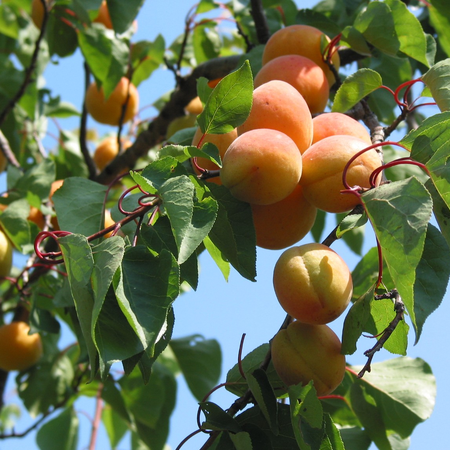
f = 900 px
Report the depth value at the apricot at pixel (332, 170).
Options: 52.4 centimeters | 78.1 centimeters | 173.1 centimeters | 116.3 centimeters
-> 52.4 centimeters
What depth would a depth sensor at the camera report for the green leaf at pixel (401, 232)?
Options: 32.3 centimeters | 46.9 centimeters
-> 46.9 centimeters
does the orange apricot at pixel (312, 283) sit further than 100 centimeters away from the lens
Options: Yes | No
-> No
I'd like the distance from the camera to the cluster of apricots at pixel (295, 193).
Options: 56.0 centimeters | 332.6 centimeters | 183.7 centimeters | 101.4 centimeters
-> 56.0 centimeters
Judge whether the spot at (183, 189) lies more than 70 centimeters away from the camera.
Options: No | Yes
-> No
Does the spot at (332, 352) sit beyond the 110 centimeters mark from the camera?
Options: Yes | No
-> No
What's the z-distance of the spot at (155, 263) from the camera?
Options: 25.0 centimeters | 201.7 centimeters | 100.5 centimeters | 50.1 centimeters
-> 50.1 centimeters
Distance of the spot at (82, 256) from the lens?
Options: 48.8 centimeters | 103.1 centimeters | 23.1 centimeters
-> 48.8 centimeters
